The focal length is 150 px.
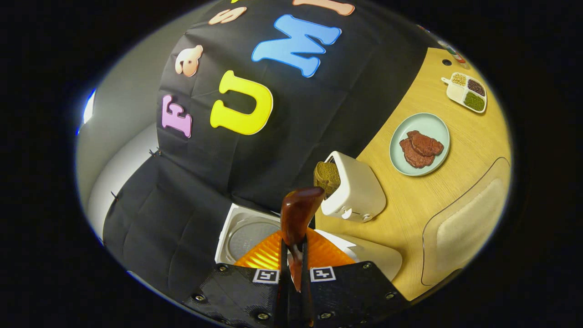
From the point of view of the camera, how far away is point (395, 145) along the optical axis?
38.8 cm

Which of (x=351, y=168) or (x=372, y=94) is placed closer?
(x=351, y=168)

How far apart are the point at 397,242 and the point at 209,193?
1.09 meters

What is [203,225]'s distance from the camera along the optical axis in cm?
73.5

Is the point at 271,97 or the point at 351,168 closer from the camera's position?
the point at 351,168

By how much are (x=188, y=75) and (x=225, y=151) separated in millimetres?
599

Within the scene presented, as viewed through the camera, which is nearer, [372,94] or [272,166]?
[372,94]

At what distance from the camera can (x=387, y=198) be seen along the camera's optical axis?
1.194ft

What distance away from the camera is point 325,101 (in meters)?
0.55

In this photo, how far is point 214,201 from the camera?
892 millimetres

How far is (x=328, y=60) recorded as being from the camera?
1.382 feet

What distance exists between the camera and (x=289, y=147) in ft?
2.35

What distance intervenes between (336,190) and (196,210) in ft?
2.95

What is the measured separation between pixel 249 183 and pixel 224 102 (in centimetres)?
56.4

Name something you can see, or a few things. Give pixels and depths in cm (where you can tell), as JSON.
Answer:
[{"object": "open cooker", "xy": [248, 234]}, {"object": "tabletop", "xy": [473, 146]}, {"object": "spoon", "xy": [298, 214], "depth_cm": 9.0}, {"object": "toaster", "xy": [353, 189], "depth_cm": 32.7}]

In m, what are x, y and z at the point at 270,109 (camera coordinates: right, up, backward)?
(-0.097, 0.292, -0.610)

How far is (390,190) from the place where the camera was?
0.37 m

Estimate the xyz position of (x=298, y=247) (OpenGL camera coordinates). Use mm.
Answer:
(5, -75, -102)
